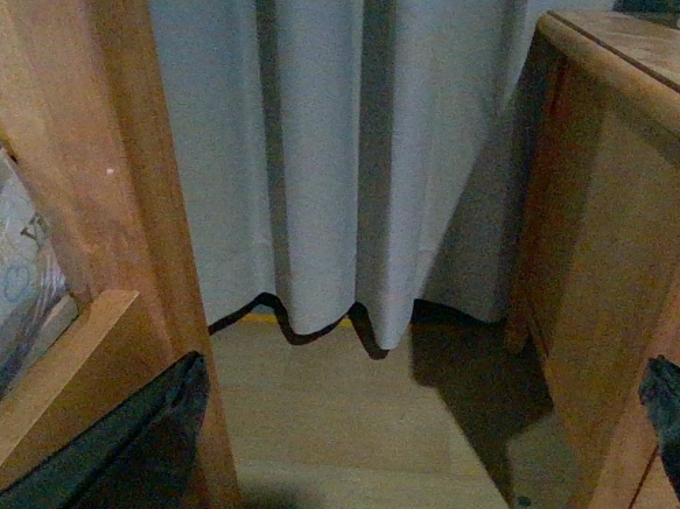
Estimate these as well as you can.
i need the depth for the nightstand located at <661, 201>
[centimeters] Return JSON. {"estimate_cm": 36.8}
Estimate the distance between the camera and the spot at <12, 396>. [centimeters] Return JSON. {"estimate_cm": 27.5}
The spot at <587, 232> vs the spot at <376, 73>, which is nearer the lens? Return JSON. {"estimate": "spot at <587, 232>"}
